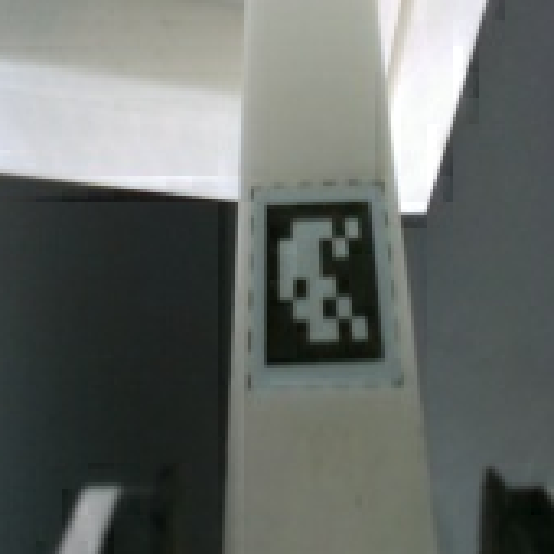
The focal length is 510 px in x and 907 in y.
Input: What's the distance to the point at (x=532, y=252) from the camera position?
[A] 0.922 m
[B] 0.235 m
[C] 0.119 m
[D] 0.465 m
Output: B
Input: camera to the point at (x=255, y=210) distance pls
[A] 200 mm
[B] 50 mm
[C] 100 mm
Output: C
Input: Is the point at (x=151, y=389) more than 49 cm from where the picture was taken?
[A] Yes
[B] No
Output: B
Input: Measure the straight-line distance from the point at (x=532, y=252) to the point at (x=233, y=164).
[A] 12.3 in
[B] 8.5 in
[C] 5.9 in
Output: C
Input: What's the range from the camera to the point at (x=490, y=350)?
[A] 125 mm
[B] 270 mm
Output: B
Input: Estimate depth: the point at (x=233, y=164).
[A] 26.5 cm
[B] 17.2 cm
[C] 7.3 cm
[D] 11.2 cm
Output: B
